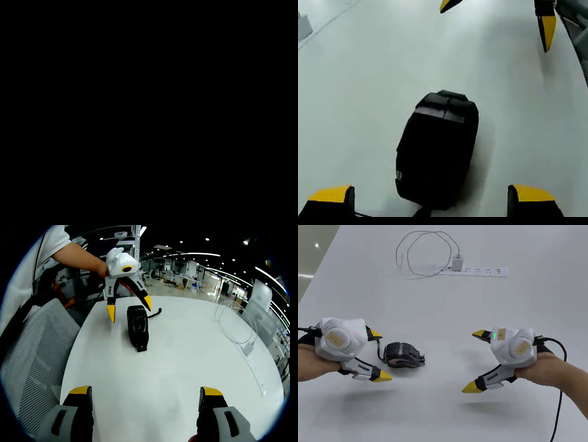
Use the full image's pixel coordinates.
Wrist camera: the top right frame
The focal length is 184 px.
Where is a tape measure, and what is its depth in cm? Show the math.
Pixel: (438, 146)
Edges: (399, 140), (471, 158)
Apparent span = sqrt((471 - 399)**2 + (158 - 140)**2) = 74 px
Physical span ~ 4.3 cm
Depth = focal length * physical span / apparent span = 184 * 4.3 / 74 = 10.7 cm
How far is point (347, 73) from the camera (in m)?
0.26
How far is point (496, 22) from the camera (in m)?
0.34
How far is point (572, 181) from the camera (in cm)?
15.2
